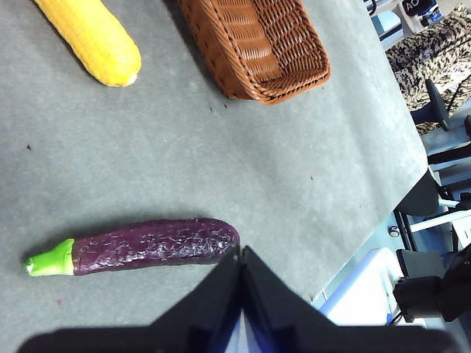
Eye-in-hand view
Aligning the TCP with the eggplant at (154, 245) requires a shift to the left.
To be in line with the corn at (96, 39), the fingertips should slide 11 centimetres to the left.
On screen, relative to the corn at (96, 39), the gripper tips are lower.
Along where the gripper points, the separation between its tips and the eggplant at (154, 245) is 11 centimetres.
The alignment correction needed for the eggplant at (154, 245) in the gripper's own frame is 6 centimetres to the left and 6 centimetres down.
